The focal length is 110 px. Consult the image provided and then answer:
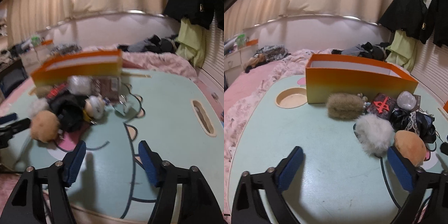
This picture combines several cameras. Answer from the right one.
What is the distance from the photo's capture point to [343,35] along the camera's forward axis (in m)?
1.06

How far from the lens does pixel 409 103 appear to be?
16.4cm

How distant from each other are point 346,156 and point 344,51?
1.10 m

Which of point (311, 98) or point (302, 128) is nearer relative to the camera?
point (302, 128)

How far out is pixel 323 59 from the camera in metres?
0.25

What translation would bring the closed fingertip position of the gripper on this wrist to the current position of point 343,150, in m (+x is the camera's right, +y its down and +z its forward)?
(-0.002, 0.008, 0.003)

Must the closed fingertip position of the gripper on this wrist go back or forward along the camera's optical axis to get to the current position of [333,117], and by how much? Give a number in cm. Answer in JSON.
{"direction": "forward", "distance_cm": 5.0}

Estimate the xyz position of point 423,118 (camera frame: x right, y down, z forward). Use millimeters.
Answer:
(136, 9, 124)

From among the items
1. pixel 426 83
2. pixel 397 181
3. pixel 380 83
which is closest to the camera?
pixel 397 181

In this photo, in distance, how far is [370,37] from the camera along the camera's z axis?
1.06 metres

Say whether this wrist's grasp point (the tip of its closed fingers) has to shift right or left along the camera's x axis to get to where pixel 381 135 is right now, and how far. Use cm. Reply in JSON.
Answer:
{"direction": "right", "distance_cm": 4.3}

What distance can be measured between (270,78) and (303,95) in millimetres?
499

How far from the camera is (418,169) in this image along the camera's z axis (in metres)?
0.06

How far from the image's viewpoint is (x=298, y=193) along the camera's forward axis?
3.26 inches

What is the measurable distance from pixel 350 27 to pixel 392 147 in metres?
1.40

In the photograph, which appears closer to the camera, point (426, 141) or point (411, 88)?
point (426, 141)

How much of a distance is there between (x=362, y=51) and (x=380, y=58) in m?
0.24

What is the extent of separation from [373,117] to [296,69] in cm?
55.4

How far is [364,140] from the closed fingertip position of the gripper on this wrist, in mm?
26

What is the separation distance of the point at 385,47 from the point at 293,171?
4.576 feet

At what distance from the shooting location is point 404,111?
15.9 centimetres

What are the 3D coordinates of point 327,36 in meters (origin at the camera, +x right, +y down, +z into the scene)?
(-0.129, -0.924, 1.064)

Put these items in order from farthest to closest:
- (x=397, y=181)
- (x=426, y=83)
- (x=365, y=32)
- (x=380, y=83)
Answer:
(x=365, y=32) → (x=426, y=83) → (x=380, y=83) → (x=397, y=181)

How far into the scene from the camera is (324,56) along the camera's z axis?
0.816ft

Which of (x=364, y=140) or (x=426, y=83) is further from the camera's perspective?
(x=426, y=83)

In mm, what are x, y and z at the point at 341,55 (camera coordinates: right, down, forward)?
(12, -151, 255)

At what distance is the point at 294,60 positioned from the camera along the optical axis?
79.4 centimetres
